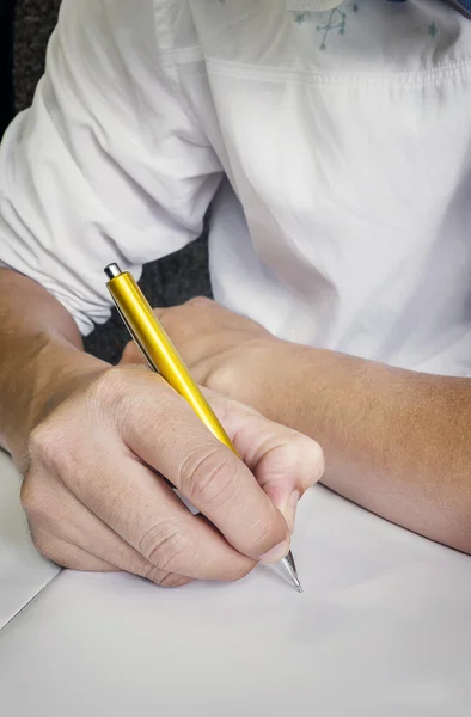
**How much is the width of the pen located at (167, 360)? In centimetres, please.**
approximately 1.0 cm

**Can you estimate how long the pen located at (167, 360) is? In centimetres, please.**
approximately 13.3 cm

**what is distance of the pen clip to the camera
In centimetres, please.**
approximately 44.5 cm

